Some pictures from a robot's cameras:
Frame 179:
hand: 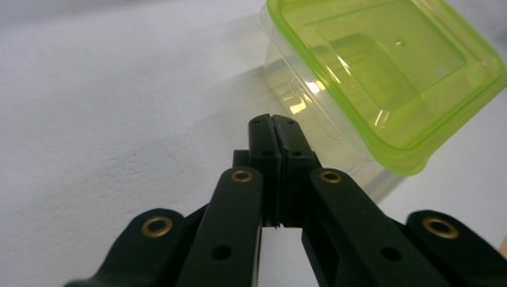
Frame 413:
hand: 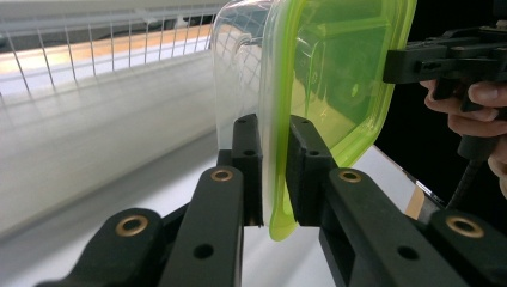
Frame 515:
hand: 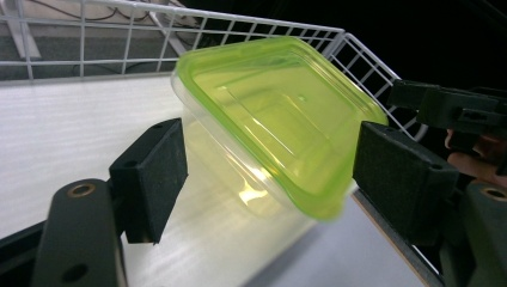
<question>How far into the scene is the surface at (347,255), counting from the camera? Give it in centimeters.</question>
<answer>About 43.6 cm</answer>
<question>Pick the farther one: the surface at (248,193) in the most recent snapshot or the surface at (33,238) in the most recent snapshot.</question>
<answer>The surface at (248,193) in the most recent snapshot</answer>
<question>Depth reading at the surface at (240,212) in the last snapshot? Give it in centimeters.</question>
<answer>About 37.4 cm</answer>
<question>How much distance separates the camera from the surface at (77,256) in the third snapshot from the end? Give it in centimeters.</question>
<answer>About 10.1 cm</answer>
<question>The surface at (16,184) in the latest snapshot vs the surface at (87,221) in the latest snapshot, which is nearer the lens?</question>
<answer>The surface at (87,221) in the latest snapshot</answer>
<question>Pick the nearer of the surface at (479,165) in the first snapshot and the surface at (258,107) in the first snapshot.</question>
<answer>The surface at (258,107) in the first snapshot</answer>
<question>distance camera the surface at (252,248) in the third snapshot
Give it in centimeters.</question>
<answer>About 35.1 cm</answer>
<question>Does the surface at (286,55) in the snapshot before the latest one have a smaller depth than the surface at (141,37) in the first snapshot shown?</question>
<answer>Yes</answer>
